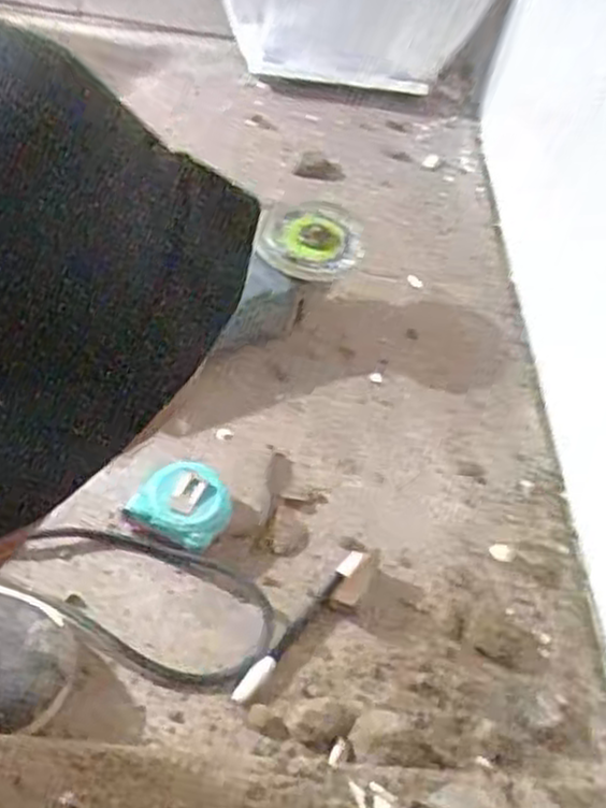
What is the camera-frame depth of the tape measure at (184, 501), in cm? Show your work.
Opposite edges: (141, 483), (226, 527)
Actual size parallel to the image plane: about 7.2 cm
Apparent size = sqrt((226 - 141)^2 + (527 - 483)^2) = 96 px
Focal length: about 860 px
Distance from the camera = focal length * actual size / apparent size = 860 * 7.2 / 96 = 64.5 cm
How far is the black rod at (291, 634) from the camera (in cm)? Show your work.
Opposite edges: (371, 554), (244, 704)
Actual size parallel to the image plane: about 13.9 cm
Apparent size = sqrt((371 - 244)^2 + (704 - 554)^2) = 197 px
Distance from the camera = focal length * actual size / apparent size = 860 * 13.9 / 197 = 60.7 cm
